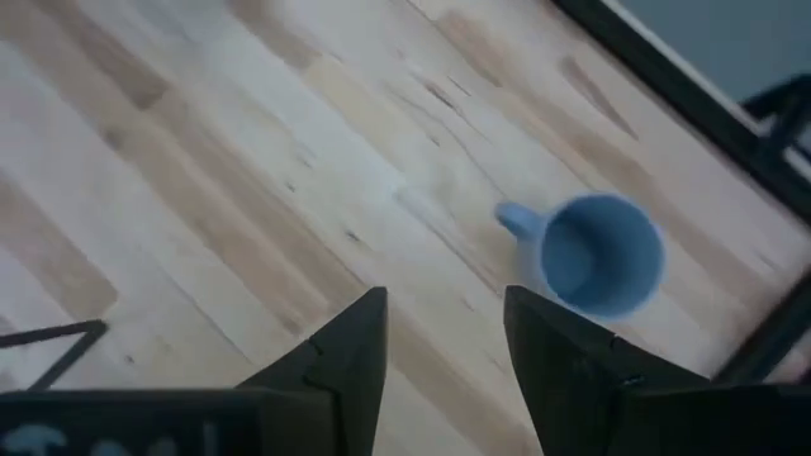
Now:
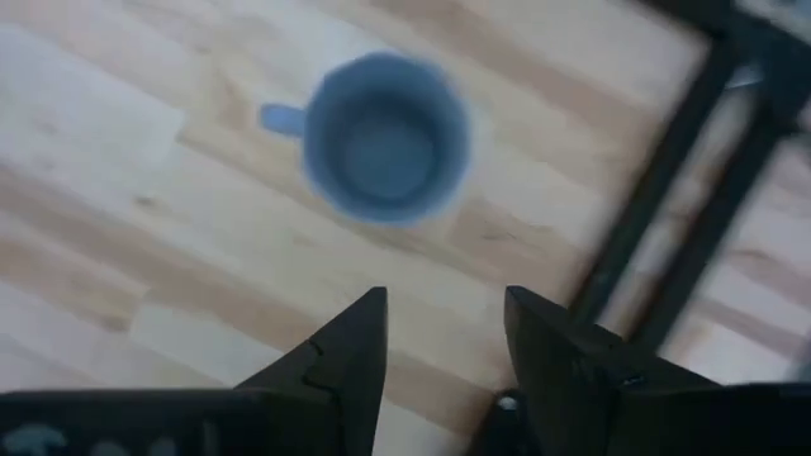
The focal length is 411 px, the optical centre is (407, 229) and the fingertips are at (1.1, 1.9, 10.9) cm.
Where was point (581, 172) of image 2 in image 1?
[703, 317]
